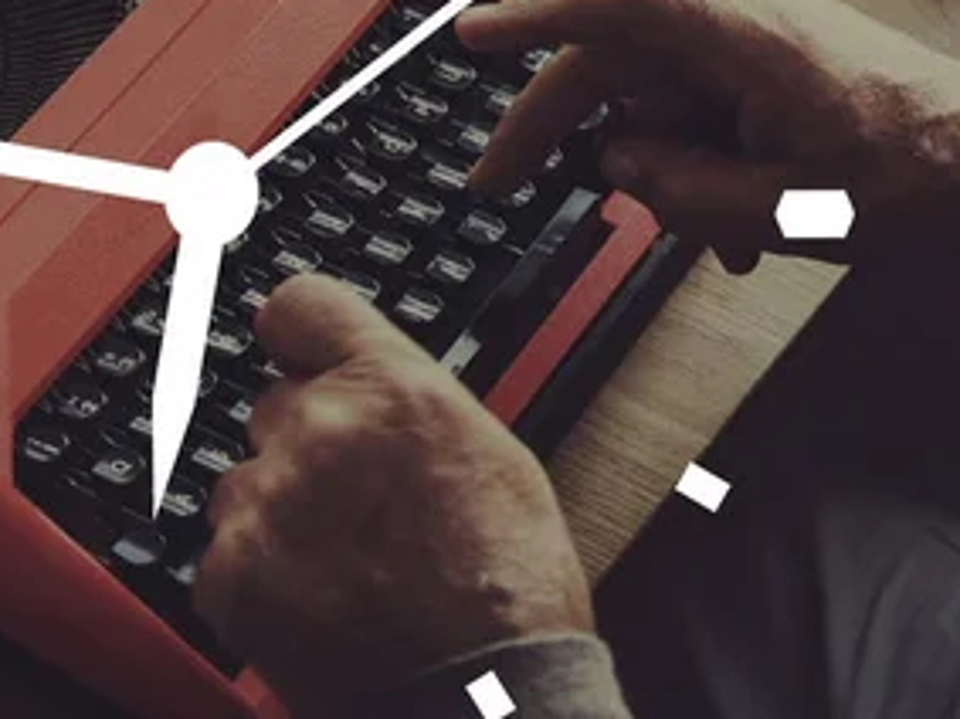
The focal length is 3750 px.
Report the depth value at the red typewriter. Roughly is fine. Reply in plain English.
Seen from the camera, the red typewriter lies at a depth of 45 in.
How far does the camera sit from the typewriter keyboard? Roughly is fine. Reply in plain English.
The typewriter keyboard appears at a camera distance of 46 in.
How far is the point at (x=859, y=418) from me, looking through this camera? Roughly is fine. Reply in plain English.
The range from the camera to the point at (x=859, y=418) is 52 in.
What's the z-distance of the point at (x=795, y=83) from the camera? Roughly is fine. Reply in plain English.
Seen from the camera, the point at (x=795, y=83) lies at a depth of 46 in.
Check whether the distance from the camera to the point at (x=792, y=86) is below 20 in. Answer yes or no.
no
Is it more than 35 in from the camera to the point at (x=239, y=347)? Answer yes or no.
yes
